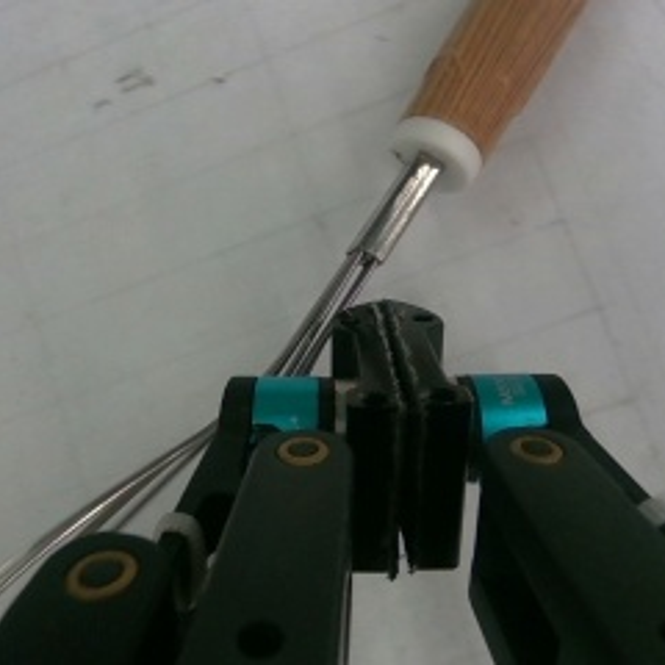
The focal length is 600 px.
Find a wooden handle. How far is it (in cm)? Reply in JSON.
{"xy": [489, 67], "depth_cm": 11.3}
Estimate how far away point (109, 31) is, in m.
0.141
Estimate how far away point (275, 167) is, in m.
0.132
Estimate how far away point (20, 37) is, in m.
0.144
